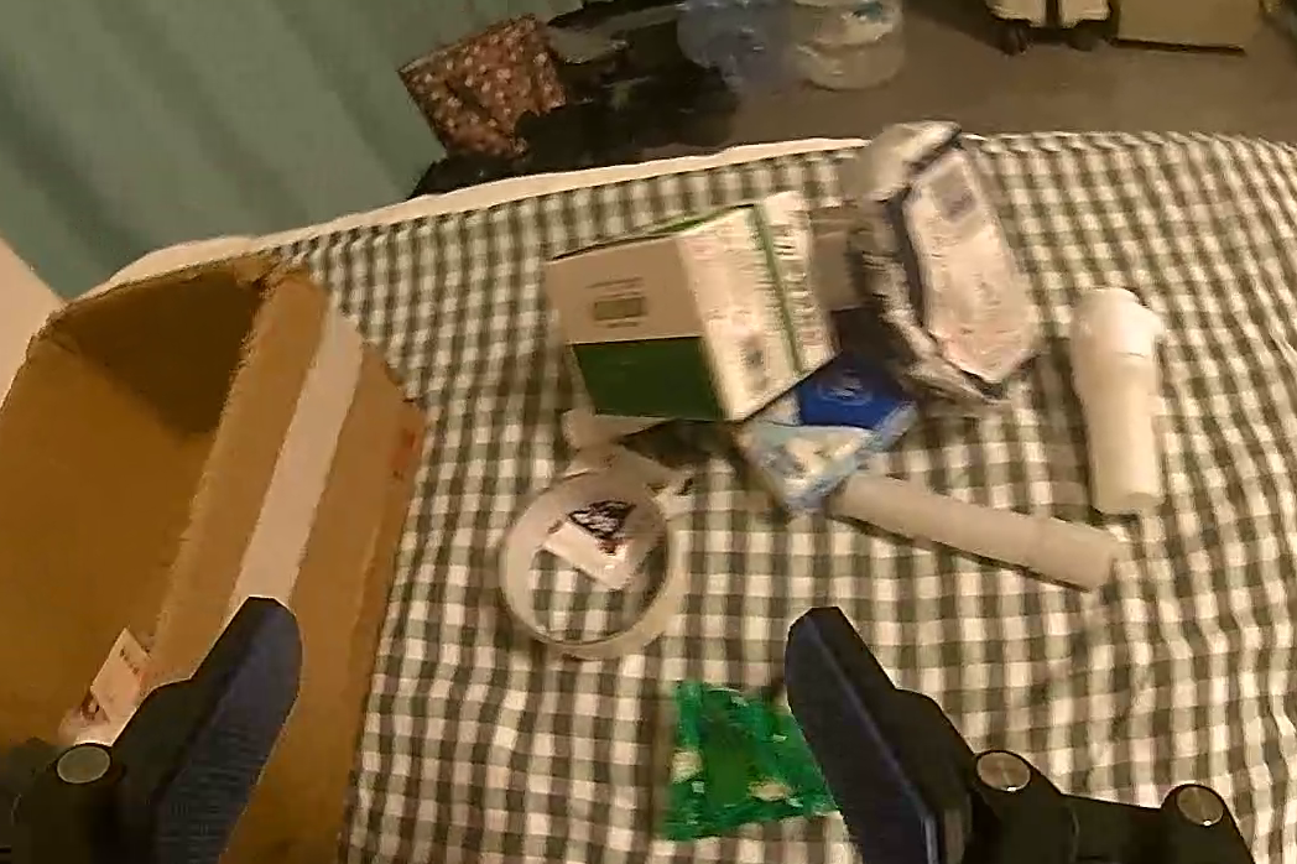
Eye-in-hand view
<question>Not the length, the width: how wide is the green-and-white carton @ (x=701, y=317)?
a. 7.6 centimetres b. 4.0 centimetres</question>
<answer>a. 7.6 centimetres</answer>
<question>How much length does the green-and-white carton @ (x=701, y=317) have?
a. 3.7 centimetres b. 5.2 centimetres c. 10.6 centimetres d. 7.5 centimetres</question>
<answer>c. 10.6 centimetres</answer>
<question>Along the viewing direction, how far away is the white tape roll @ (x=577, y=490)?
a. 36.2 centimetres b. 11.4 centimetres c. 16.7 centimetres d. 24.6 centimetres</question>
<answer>a. 36.2 centimetres</answer>
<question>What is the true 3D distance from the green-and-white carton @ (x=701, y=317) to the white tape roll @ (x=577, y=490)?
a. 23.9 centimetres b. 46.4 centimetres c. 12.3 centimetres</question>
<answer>c. 12.3 centimetres</answer>
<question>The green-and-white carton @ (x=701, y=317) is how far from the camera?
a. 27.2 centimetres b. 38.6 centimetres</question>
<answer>a. 27.2 centimetres</answer>
